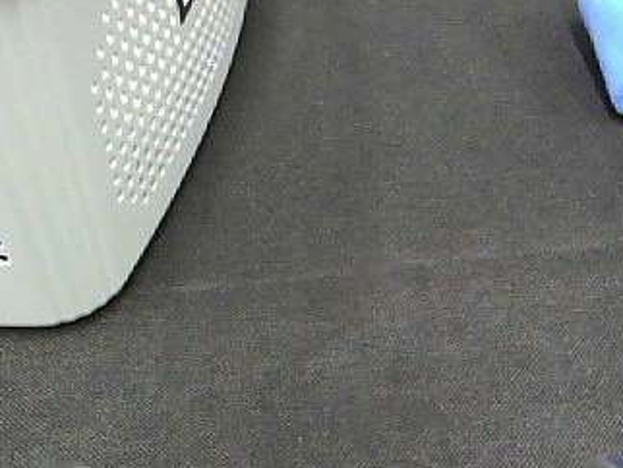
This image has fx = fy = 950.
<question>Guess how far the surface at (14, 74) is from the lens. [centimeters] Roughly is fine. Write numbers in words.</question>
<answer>Thirty-four centimetres</answer>
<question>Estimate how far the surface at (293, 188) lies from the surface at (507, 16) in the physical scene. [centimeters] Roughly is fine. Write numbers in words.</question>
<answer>Twenty centimetres</answer>
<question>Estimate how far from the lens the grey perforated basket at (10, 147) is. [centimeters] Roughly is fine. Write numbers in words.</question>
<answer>Thirty-six centimetres</answer>
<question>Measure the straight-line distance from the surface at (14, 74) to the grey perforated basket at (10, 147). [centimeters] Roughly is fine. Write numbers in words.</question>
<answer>Three centimetres</answer>
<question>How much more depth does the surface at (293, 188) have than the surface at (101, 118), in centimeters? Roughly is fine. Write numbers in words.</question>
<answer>Twelve centimetres</answer>
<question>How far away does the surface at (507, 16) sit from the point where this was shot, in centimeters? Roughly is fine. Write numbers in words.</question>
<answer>Sixty-one centimetres</answer>
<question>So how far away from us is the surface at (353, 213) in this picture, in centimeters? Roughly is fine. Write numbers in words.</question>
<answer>Fifty centimetres</answer>
